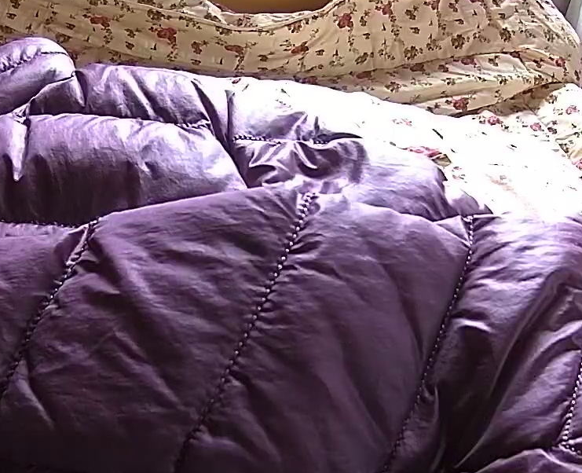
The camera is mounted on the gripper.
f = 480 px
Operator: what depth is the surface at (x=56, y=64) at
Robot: 19.1 centimetres.
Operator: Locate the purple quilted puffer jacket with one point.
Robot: (x=169, y=335)
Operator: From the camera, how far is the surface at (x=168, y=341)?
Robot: 8.6 centimetres.
